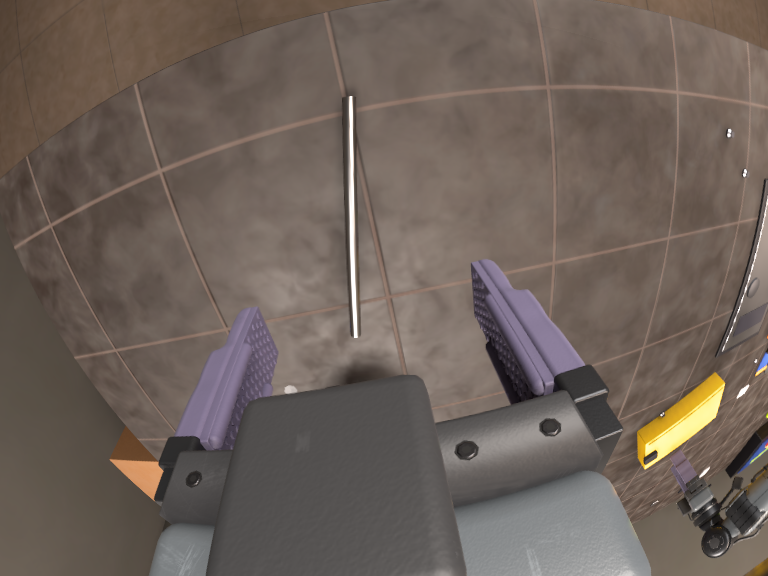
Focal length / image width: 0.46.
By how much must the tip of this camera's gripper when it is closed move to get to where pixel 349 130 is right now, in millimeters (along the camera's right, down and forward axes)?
(-17, -121, 74)

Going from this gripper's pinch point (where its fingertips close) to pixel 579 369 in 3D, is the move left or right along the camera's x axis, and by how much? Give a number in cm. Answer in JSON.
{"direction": "right", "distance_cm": 5.9}

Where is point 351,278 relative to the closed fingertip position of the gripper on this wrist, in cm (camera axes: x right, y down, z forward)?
(-1.9, -1.8, 13.0)

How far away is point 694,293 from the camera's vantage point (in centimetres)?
34.8

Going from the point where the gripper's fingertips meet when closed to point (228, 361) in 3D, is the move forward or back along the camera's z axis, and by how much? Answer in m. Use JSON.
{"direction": "back", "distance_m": 0.038}

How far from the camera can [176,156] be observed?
0.236m

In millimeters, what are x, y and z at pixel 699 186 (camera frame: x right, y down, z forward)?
(352, -113, 274)

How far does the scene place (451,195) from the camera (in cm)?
27.2

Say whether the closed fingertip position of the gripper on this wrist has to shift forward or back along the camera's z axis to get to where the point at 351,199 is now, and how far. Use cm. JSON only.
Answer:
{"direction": "forward", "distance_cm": 9.7}

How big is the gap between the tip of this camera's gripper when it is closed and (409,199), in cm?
14.1

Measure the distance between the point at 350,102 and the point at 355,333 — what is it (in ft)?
0.641

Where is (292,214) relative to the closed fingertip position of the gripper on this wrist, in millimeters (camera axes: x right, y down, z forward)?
(-65, -68, 113)

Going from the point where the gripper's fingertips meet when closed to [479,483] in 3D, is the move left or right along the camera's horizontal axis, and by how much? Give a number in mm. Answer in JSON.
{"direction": "right", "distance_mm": 24}

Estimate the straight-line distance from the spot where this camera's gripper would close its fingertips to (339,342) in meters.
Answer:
0.186

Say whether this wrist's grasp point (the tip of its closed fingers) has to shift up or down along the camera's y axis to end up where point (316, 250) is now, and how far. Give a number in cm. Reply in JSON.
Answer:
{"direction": "up", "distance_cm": 4.1}

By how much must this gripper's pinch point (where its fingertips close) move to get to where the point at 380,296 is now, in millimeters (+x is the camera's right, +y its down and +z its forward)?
(4, -3, 155)

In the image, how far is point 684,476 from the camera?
44.6cm

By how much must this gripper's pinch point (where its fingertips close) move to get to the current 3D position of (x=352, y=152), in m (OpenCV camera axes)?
(-0.015, -0.107, 0.082)
